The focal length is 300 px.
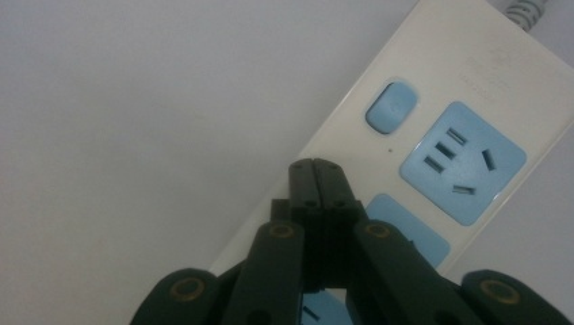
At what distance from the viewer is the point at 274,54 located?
0.137 meters

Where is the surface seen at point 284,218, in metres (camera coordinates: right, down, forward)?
(0.000, 0.016, 0.082)

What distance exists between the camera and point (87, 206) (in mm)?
145

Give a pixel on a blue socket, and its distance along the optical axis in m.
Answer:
(462, 163), 0.107 m

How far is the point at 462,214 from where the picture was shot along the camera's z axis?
0.107 metres

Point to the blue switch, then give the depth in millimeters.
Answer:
(391, 107), 106 millimeters

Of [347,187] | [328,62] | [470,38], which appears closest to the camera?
[347,187]

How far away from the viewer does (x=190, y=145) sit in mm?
141

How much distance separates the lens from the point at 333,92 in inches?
5.39

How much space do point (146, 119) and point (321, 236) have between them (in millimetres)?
108

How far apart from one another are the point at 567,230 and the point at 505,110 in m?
0.080

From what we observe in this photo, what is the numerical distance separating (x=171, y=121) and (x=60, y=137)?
5.6 centimetres

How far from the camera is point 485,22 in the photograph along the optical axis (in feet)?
0.347

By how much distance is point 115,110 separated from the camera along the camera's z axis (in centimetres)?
14.1

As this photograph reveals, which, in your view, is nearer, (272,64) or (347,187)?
(347,187)

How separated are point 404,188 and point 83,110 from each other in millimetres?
150

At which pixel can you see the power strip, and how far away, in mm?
(352, 156), 109 mm

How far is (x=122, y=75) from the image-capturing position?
14.0 centimetres

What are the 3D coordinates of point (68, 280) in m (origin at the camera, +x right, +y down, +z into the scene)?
(-0.110, 0.060, 0.147)

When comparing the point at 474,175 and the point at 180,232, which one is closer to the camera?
the point at 474,175
